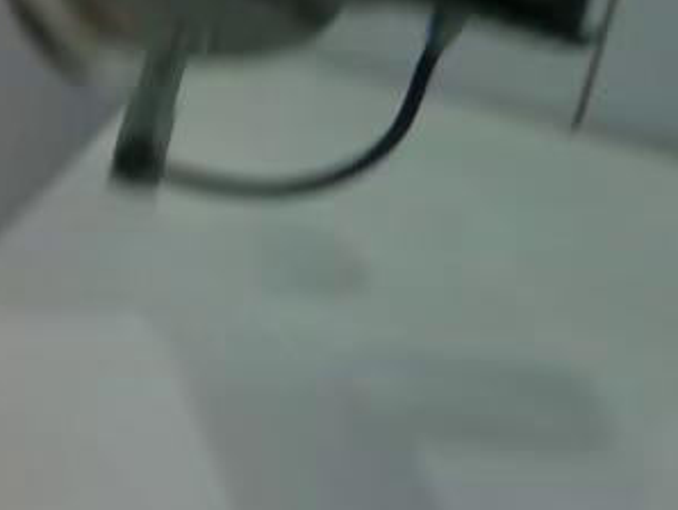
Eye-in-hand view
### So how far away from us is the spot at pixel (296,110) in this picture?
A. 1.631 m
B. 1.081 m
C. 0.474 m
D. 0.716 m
D.

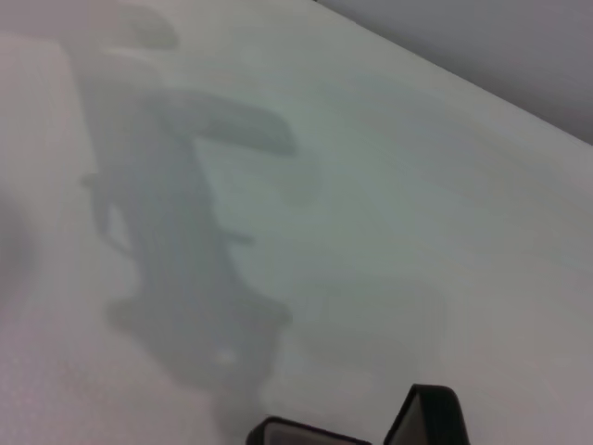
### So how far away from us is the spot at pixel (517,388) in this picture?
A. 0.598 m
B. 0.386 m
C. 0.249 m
B.

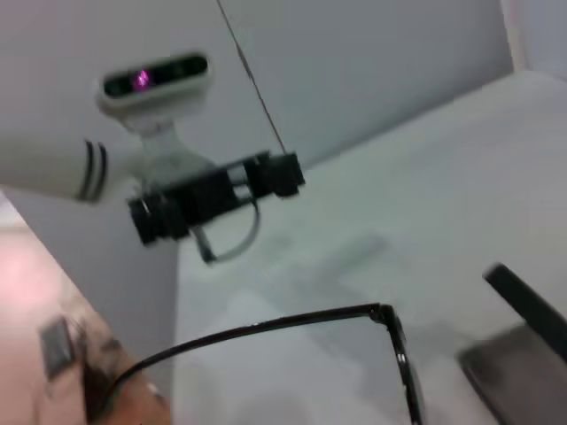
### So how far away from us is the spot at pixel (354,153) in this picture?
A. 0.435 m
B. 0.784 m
B.

